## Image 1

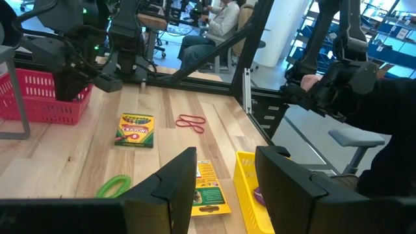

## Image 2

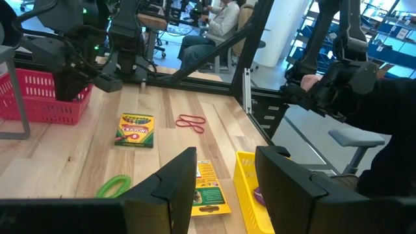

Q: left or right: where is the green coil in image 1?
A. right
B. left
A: B
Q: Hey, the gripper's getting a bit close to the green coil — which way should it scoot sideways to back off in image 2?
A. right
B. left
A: A
